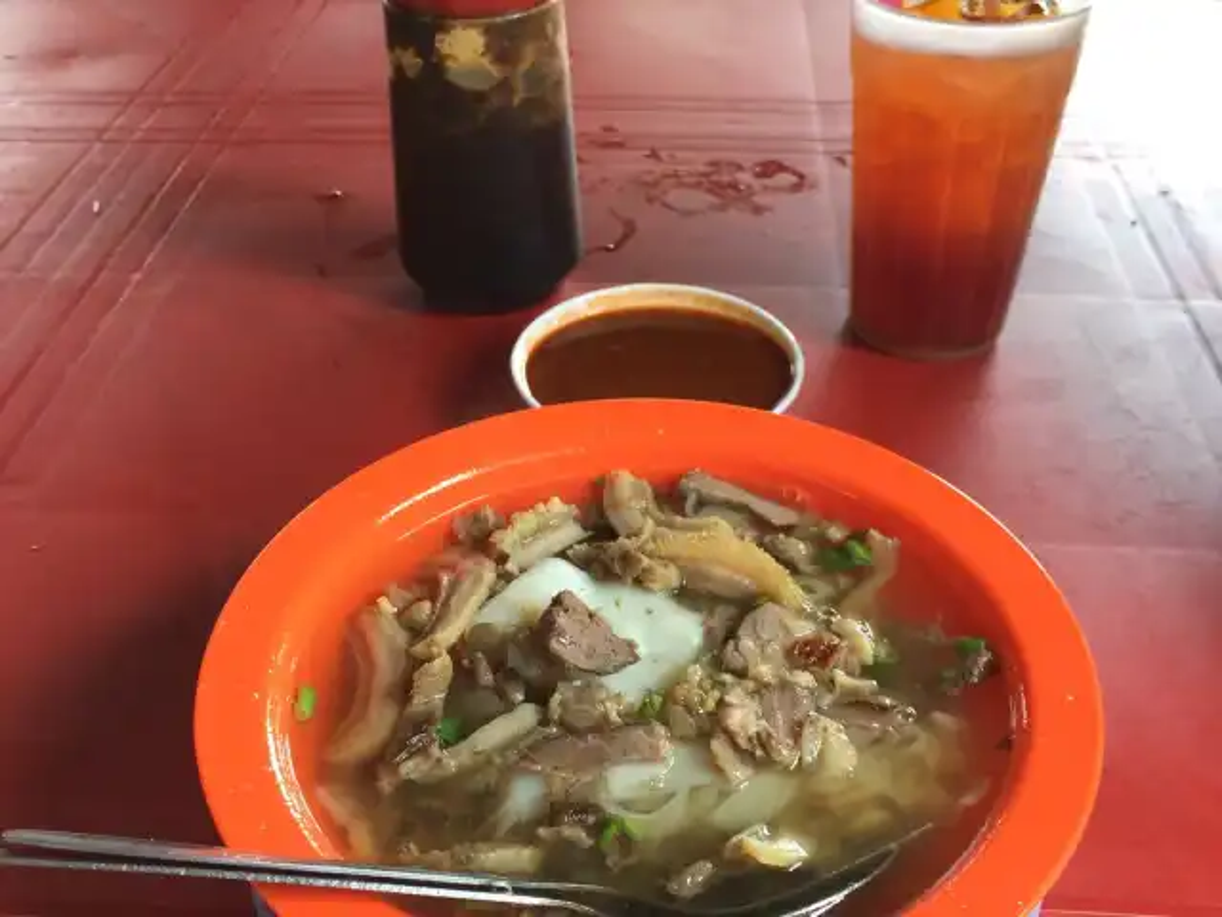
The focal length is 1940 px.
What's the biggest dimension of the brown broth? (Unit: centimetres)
7
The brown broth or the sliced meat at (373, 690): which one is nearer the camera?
sliced meat
